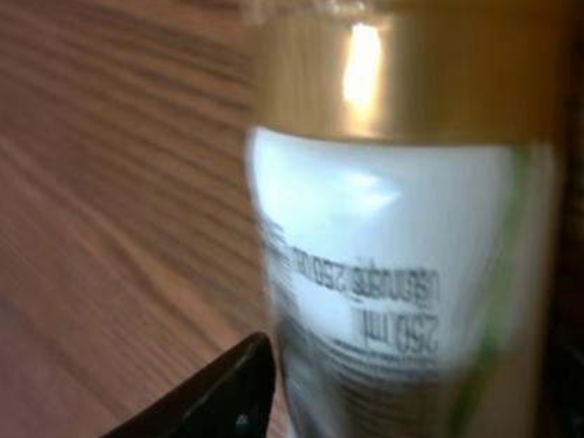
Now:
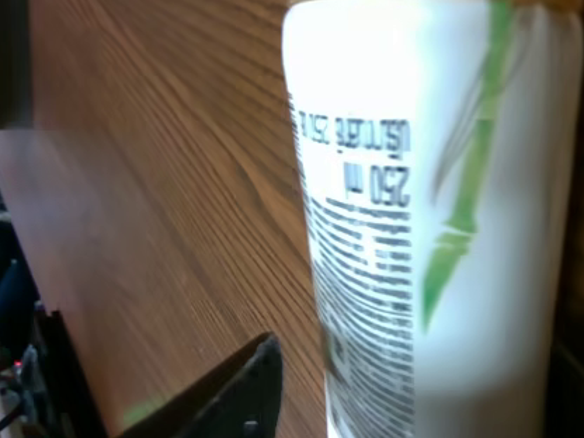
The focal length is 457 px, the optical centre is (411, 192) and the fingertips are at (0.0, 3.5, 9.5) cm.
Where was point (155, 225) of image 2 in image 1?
out of view
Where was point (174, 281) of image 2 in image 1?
[30, 377]
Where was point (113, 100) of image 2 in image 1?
out of view
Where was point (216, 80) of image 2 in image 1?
[74, 149]
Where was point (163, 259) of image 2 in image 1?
[10, 353]
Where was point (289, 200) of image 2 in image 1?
[186, 278]
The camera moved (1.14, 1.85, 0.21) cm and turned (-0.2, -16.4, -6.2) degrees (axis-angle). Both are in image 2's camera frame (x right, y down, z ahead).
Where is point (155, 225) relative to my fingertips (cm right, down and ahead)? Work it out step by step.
In image 1: out of view, so can't triangulate
Depth by eye ≈ 24.6 cm
Right of the camera = (x - centre x) * depth / focal length = (155 - 411) * 24.6 / 457 = -13.8 cm
Down from the camera = (y - centre y) * depth / focal length = (225 - 192) * 24.6 / 457 = 1.8 cm
From the fingertips = (right, down, depth) - fingertips = (-13.8, 1.8, 24.6) - (0.0, 3.5, 9.5) = (-13.8, -1.7, 15.1) cm
Would the fingertips close on that exact spot? no
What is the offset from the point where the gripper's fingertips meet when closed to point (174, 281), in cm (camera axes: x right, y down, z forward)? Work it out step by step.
In image 1: (30, 377)
Lens distortion: small
Corrected for the turn = (30, 377) rotated by (0.2, 16.4, 6.2) degrees = (200, 316)
Parallax in y = 316 - 281 = 35 px
Pixels from centre = 316 - 192 = 124 px
Depth = (focal length * move down - pixels from centre * move ahead) / parallax = (457 * 1.85 - 124 * 0.21) / 35 = (845.45 - 26.04) / 35 = 819.41 / 35 = 23.4 cm
Right of the camera = (x - centre x) * depth / focal length = (174 - 411) * 23.4 / 457 = -12.1 cm
Down from the camera = (y - centre y) * depth / focal length = (281 - 192) * 23.4 / 457 = 4.6 cm
From the fingertips = (right, down, depth) - fingertips = (-12.1, 4.6, 23.4) - (0.0, 3.5, 9.5) = (-12.1, 1.1, 13.9) cm
Would the fingertips close on that exact spot? no
